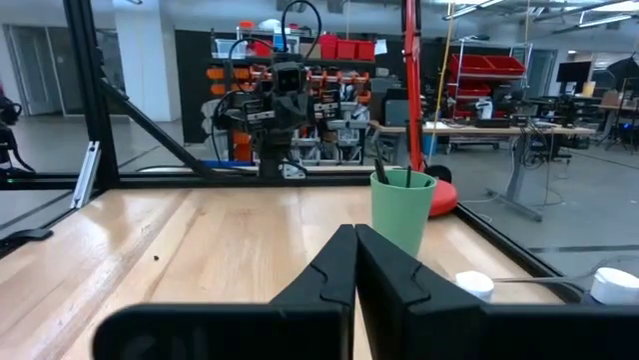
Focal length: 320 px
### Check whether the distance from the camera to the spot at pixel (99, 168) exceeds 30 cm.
Yes

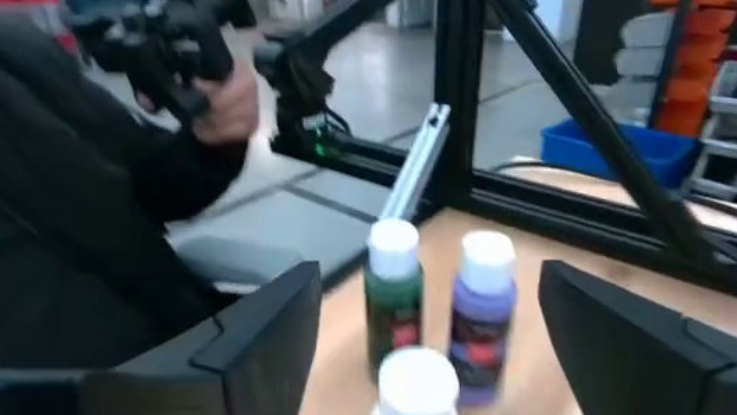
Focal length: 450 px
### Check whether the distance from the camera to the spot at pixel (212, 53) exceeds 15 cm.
Yes

